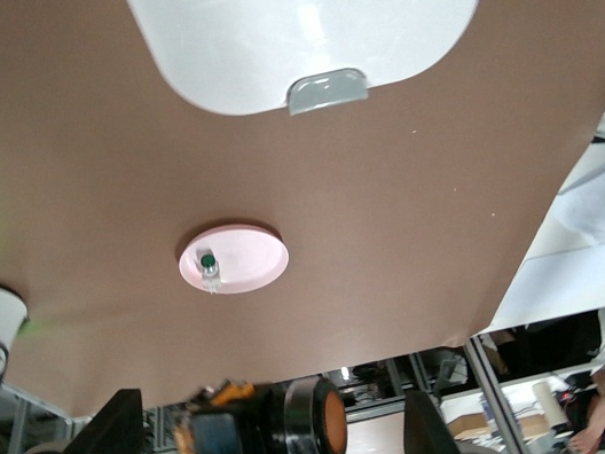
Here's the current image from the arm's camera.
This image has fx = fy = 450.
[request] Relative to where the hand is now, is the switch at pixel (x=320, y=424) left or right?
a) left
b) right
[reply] b
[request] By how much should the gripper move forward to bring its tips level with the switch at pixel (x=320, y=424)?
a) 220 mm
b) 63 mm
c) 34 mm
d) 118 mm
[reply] d
